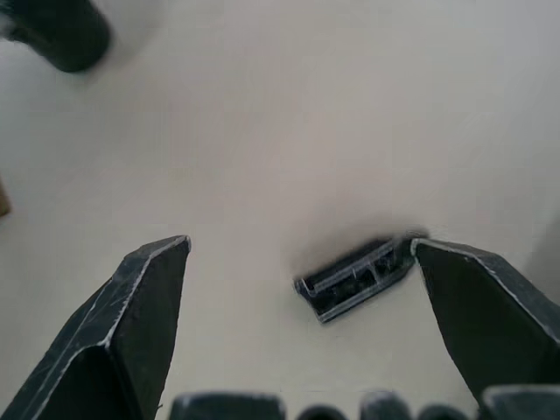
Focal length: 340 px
(1) I'm wondering how far the spot at pixel x=308, y=275 is from the spot at pixel x=339, y=239. In inches, please. Answer in JSON.
Solution: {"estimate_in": 1.0}
(2) From where the camera stands, is the spot at pixel x=172, y=256 or the spot at pixel x=339, y=239 closer? Answer in JSON.
Solution: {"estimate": "spot at pixel x=172, y=256"}
(3) Could you estimate how far the spot at pixel x=30, y=41 is from the camera? In inches, please. Answer in JSON.
Solution: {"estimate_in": 7.2}
(4) depth from camera for the spot at pixel x=308, y=275
In inches, please. Answer in JSON.
Solution: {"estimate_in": 7.5}
(5) What's the z-distance of the spot at pixel x=361, y=280 from the camera? In inches, please. Answer in JSON.
Solution: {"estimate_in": 7.0}
(6) What's the distance from my viewpoint to the spot at pixel x=319, y=321? In inches, please. Answer in JSON.
Solution: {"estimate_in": 7.2}
(7) So how far away from us is the spot at pixel x=326, y=311 in this picture? In inches, please. Answer in JSON.
Solution: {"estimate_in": 6.9}
